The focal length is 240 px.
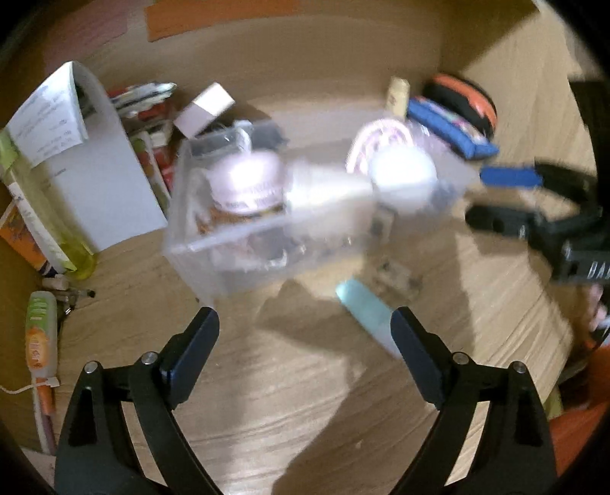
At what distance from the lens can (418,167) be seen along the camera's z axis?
0.174 meters

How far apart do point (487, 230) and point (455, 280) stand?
94 millimetres

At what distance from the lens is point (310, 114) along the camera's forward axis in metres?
0.238

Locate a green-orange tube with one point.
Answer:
(40, 331)

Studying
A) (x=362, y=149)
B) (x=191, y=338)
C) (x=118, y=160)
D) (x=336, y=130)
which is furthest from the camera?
(x=336, y=130)

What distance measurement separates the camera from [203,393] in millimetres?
134

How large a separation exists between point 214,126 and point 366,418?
0.324 m

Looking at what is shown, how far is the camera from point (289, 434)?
0.385 ft

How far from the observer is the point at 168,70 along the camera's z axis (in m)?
0.208

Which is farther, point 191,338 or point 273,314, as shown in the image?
point 273,314

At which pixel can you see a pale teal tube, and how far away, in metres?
[368, 316], 0.159 metres

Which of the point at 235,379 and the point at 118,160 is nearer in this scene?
the point at 235,379

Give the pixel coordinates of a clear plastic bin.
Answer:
(214, 262)

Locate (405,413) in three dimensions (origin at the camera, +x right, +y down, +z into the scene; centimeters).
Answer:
(6.9, 11.4, 12.0)

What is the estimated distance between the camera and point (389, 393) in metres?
0.132

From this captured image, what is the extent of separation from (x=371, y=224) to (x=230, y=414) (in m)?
0.174

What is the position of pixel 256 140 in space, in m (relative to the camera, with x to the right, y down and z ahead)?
(-0.054, -0.122, 0.244)

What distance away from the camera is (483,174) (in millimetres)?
150

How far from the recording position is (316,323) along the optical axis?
0.170 m

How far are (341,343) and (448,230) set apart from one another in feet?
0.561
